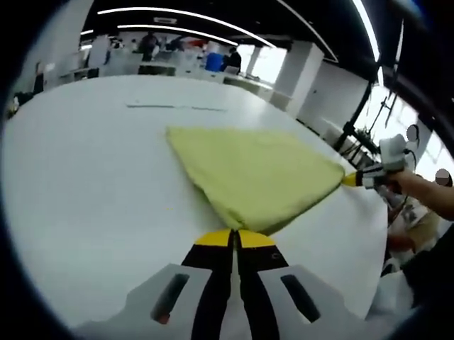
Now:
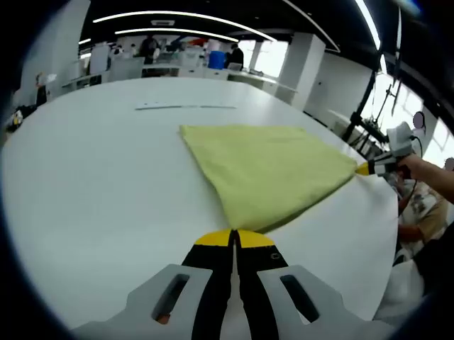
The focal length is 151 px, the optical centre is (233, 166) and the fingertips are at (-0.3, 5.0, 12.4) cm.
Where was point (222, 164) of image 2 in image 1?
[209, 168]
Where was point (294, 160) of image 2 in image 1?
[282, 167]
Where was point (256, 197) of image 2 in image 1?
[242, 203]
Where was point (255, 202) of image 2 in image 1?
[244, 208]
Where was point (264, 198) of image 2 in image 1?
[250, 205]
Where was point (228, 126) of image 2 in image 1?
[218, 129]
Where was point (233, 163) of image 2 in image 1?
[219, 167]
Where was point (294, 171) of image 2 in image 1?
[281, 178]
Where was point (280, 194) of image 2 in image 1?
[267, 201]
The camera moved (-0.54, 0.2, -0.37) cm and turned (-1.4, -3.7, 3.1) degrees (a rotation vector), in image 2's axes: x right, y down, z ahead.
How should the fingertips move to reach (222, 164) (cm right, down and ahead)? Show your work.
In image 1: (209, 168)
Lens distortion: small
With the camera's turn undone = (209, 168) rotated by (1.4, 3.7, -3.1) degrees = (219, 165)
Disparity in x = 219 − 222 = -3 px, too small to triangulate
Depth by eye ≈ 19.3 cm
Right of the camera = (x − centre x) × depth / focal length = (222 − 233) × 19.3 / 151 = -1.4 cm
Down from the camera = (y − centre y) × depth / focal length = (164 − 166) × 19.3 / 151 = -0.3 cm
From the fingertips = (right, down, depth) − fingertips = (-1.4, -0.3, 19.3) − (-0.3, 5.0, 12.4) = (-1.1, -5.3, 6.9) cm
Would closing now pinch that exact spot? no
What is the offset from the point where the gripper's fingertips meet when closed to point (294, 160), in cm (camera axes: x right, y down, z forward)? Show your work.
In image 1: (282, 167)
Lens distortion: small
With the camera's turn undone = (282, 167) rotated by (1.4, 3.7, -3.1) degrees = (293, 160)
Disparity in x = 293 − 294 = -1 px, too small to triangulate
Depth by eye ≈ 25.2 cm
Right of the camera ≈ 10.8 cm
Down from the camera ≈ -1.1 cm
From the fingertips = (right, down, depth) − fingertips = (10.8, -1.1, 25.2) − (-0.3, 5.0, 12.4) = (11.1, -6.1, 12.8) cm
Would closing now pinch that exact spot? no
